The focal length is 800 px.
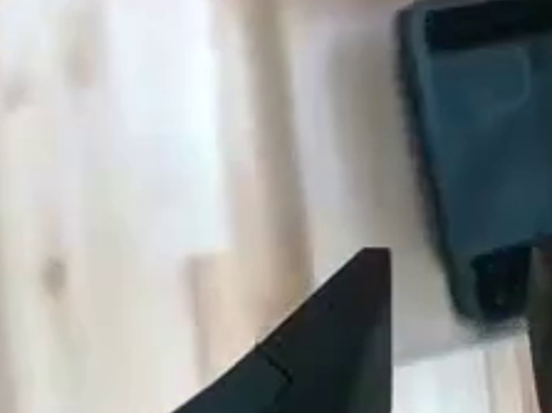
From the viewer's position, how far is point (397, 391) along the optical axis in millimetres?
388

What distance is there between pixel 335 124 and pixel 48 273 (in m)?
0.137

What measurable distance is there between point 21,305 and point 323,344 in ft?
0.986

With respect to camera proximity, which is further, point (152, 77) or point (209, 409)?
point (152, 77)

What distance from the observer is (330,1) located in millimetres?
324

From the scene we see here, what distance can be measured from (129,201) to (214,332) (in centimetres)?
7.0

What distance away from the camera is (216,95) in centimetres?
36.2

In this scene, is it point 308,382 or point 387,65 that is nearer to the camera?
point 308,382

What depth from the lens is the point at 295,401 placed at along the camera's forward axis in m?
0.065

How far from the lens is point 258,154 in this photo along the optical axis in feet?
1.207

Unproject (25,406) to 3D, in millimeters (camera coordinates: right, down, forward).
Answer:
(-103, 83, 358)

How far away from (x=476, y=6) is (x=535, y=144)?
0.282ft

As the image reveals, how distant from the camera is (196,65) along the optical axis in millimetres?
359

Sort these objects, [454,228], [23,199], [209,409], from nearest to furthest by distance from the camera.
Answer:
[209,409]
[454,228]
[23,199]

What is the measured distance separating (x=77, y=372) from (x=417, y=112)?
7.33 inches

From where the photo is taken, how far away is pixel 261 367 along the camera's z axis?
0.236 feet

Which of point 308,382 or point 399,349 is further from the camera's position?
point 399,349

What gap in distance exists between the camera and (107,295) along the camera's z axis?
36.1 centimetres

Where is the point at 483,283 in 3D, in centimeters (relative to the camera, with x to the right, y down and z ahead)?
(8.0, 2.9, 30.2)

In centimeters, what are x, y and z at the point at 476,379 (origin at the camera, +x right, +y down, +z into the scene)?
(10.0, 8.6, 39.6)

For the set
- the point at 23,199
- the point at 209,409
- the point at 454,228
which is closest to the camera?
the point at 209,409

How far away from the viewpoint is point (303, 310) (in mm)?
83

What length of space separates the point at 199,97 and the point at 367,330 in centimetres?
29.2
